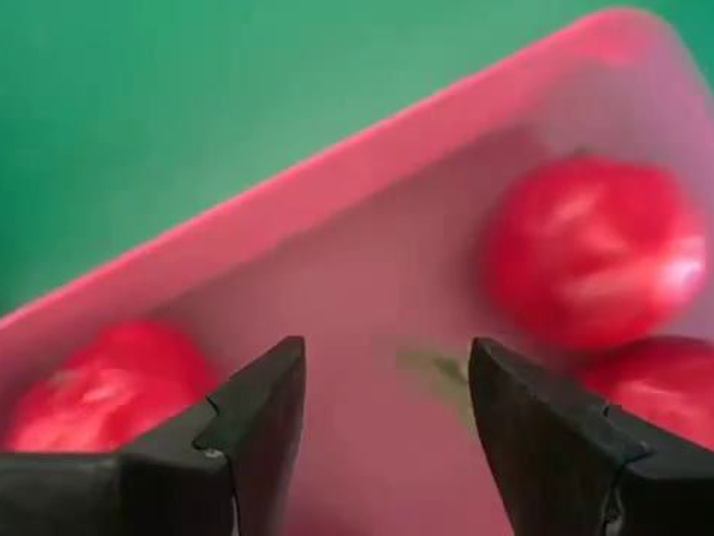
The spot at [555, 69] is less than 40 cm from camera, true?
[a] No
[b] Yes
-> [b]
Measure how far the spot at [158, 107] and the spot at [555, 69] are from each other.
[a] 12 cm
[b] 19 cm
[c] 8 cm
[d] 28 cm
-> [b]
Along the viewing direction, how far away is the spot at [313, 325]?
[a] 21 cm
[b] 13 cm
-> [a]
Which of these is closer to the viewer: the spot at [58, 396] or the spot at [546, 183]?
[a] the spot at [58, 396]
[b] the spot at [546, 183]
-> [a]
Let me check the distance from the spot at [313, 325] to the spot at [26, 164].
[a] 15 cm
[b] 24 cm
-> [a]
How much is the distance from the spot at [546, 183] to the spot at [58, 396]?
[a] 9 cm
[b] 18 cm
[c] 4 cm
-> [b]
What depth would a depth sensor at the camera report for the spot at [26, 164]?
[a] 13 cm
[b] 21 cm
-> [b]
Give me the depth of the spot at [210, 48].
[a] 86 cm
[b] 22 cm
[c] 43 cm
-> [b]
